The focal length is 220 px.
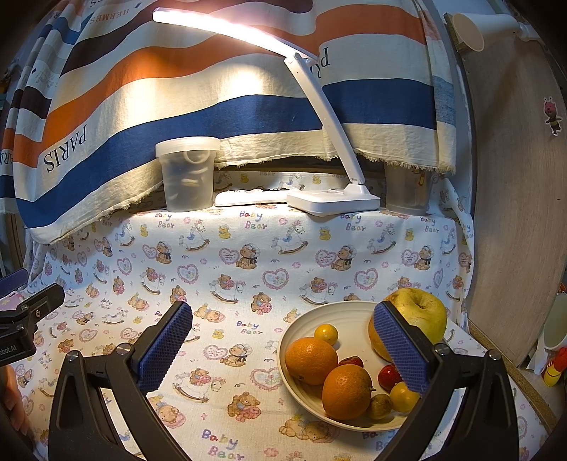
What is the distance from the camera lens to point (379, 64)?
0.194 meters

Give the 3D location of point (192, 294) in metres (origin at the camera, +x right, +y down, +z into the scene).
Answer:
(-0.140, 0.084, 0.307)

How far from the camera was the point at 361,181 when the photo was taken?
1.031 feet

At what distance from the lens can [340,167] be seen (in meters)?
0.394

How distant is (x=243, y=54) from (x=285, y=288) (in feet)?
1.234

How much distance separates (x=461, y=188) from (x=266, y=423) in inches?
17.05

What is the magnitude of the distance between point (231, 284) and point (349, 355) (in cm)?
18.7

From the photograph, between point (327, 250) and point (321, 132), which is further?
point (321, 132)

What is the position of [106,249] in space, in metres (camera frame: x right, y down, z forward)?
(-0.317, 0.018, 0.294)

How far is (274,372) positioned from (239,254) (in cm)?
16.0

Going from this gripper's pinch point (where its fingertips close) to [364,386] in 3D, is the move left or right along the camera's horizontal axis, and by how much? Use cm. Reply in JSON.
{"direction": "right", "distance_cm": 5.9}

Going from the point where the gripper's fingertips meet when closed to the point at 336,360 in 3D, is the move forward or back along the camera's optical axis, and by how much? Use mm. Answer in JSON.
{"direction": "forward", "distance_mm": 39}

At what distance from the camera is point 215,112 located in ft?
0.992

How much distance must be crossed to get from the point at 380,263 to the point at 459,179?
222 mm

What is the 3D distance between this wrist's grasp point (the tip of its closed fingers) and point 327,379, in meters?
0.084

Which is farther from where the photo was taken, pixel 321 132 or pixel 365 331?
pixel 321 132

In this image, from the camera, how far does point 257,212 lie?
28.4 centimetres

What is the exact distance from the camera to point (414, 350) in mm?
65

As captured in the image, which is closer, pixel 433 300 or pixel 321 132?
pixel 433 300

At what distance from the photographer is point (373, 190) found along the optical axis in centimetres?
33.1

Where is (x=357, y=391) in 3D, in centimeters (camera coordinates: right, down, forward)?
(5.4, 11.2, 12.5)

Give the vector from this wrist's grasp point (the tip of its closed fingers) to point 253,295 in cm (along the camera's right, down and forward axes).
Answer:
(-4.6, 4.5, 17.9)

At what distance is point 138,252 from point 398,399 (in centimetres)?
38.7

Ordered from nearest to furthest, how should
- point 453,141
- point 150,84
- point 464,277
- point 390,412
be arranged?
1. point 390,412
2. point 453,141
3. point 150,84
4. point 464,277

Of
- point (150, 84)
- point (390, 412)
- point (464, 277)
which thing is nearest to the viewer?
point (390, 412)

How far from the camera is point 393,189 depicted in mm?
309

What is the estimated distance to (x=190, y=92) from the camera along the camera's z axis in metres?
0.294
